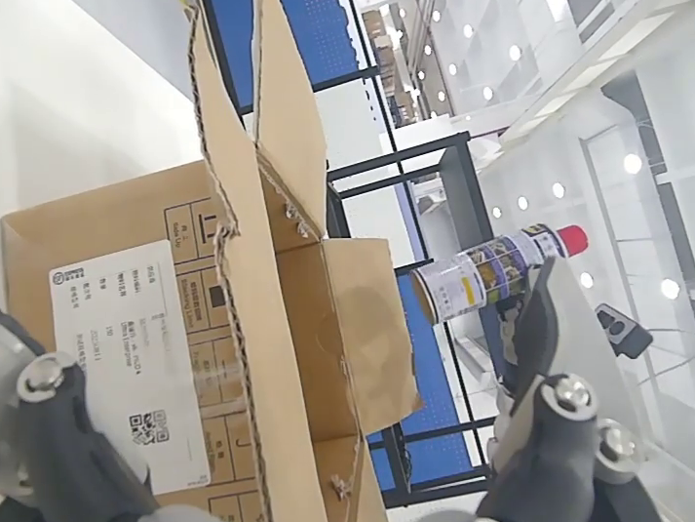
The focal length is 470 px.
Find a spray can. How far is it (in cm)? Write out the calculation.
Pixel: (485, 275)
Opposite edges: (418, 298), (587, 238)
Size in pixels = √((587 - 418)² + (298 - 238)²) = 179 px
Actual size ≈ 20.5 cm
Distance = focal length · actual size / size in pixels = 470 · 20.5 / 179 = 53.8 cm
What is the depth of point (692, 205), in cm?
438.2
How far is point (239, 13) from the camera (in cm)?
337.4
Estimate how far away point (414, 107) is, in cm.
630.7
